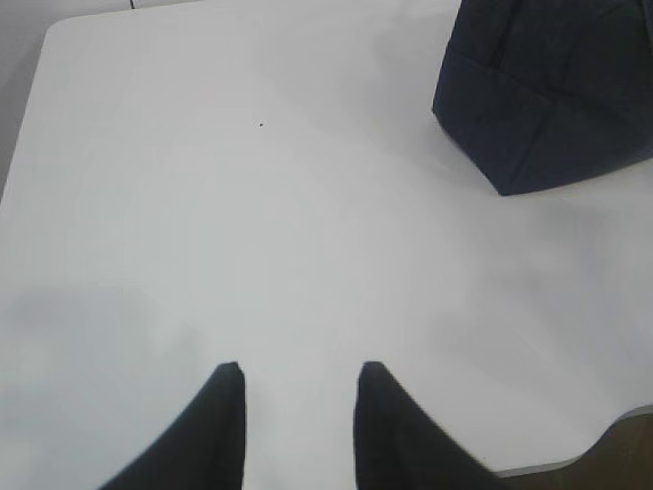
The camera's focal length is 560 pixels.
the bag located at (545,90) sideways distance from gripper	right: 17.1 centimetres
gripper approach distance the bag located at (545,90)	30.1 centimetres
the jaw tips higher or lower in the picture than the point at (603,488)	higher
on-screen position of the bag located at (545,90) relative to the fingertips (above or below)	above
